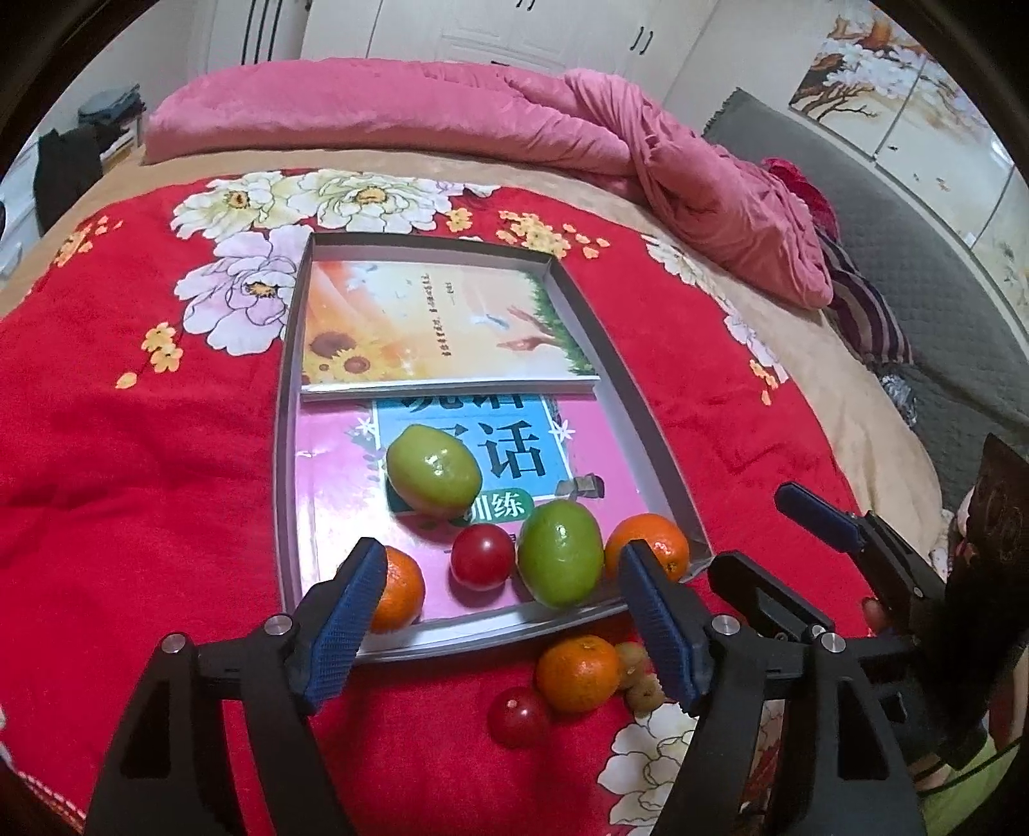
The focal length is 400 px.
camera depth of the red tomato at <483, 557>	17.1cm
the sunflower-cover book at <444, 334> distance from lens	26.8cm
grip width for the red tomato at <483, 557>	3.0cm
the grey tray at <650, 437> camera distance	25.8cm
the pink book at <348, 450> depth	20.6cm
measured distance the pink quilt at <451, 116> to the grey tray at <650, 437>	60.6cm
